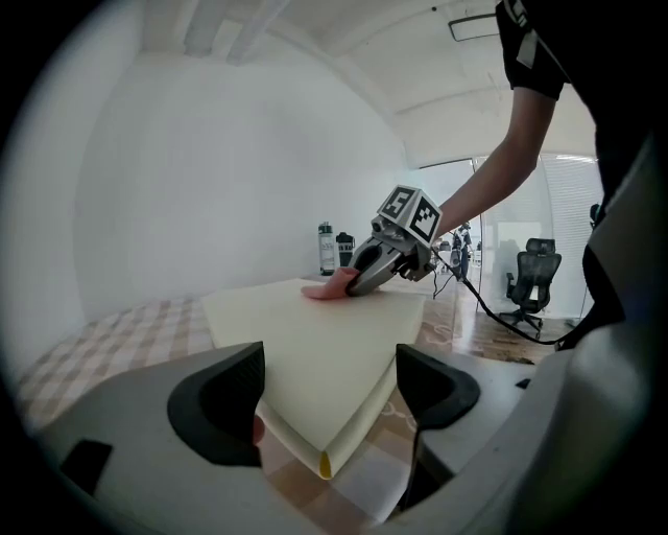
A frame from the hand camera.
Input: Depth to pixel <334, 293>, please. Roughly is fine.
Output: 24 centimetres.
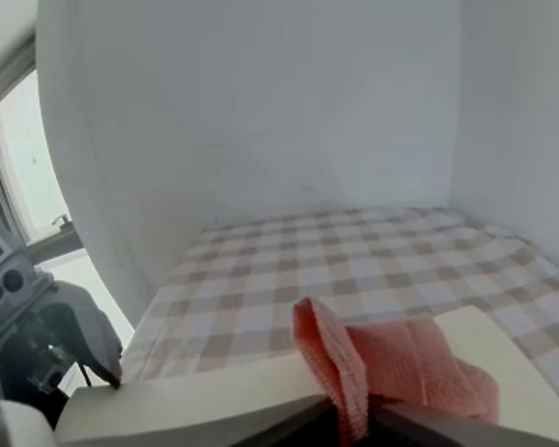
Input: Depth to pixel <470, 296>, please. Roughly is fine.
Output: 21 centimetres.
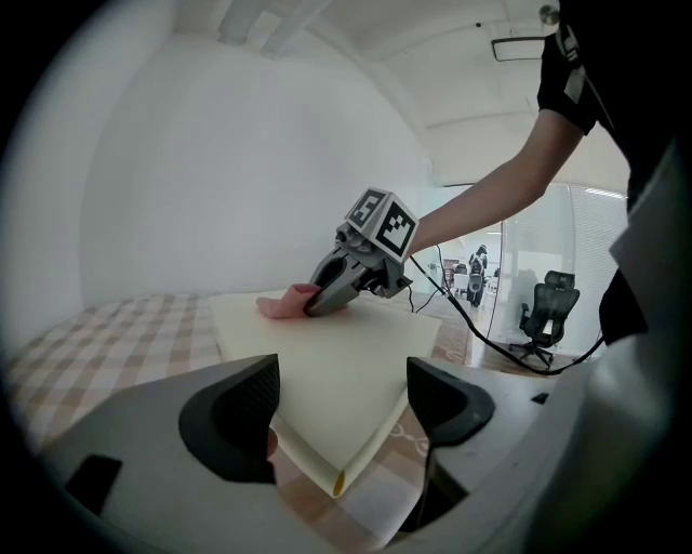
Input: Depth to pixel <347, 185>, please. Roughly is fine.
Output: 85 centimetres.
